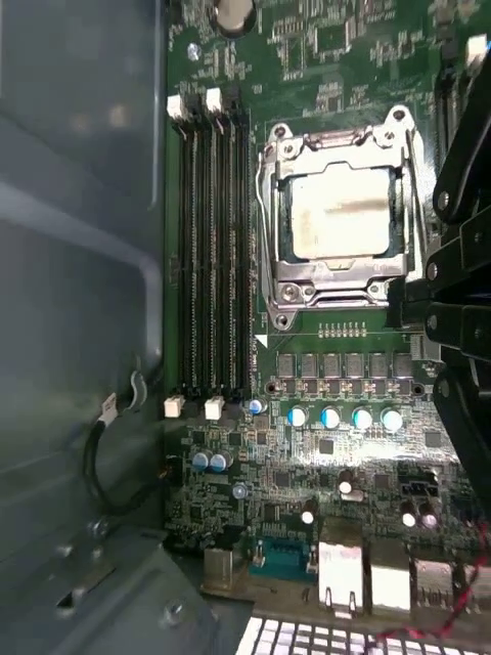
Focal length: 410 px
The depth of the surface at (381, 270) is 18 cm.
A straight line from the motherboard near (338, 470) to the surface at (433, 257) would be 11 cm long.
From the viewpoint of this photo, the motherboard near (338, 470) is 19 cm away.
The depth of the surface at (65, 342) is 15 cm.
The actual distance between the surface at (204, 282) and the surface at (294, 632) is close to 15 cm.
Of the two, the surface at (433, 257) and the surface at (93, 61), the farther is the surface at (93, 61).
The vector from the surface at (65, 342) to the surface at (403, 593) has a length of 16 cm.
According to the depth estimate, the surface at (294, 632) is 15 cm from the camera.
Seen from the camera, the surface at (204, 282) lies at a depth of 21 cm.
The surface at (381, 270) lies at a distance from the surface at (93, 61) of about 15 cm.
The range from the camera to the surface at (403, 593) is 15 cm.
